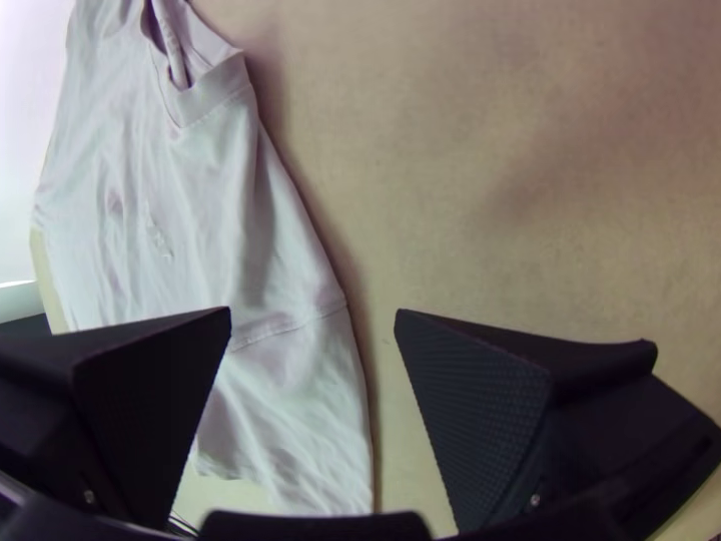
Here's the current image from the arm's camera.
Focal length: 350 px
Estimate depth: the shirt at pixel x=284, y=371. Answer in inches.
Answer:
7.8 inches
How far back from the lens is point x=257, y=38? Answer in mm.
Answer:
155 millimeters
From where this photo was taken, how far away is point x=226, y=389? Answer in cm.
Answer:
23.3 centimeters
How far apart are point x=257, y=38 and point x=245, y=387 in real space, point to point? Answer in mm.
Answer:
224 millimeters
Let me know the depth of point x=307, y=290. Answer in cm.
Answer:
17.4 centimeters
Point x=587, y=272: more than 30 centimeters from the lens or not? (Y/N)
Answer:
N
